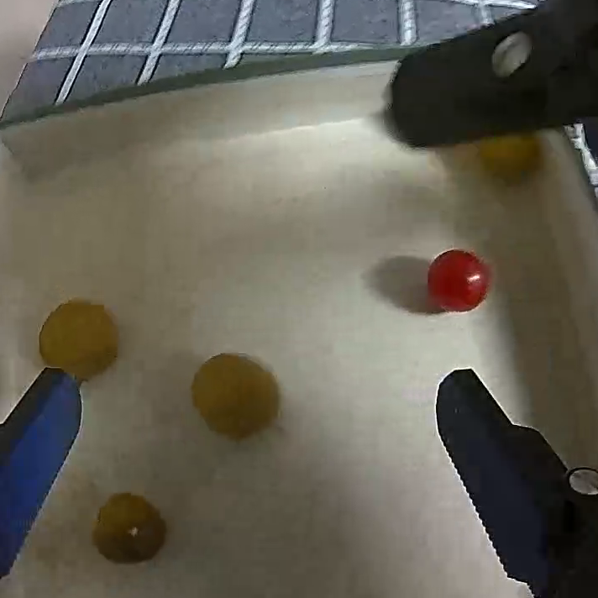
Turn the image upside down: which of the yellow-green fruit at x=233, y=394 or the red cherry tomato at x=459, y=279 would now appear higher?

the yellow-green fruit

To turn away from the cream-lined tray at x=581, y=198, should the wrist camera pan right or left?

left

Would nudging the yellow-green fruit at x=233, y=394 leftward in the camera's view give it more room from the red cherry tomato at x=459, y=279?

yes

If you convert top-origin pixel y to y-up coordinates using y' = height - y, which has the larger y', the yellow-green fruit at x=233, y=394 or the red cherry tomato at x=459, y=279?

the red cherry tomato

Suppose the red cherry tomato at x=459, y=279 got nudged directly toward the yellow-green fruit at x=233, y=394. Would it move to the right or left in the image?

left

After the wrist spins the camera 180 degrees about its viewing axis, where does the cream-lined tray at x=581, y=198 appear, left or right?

left

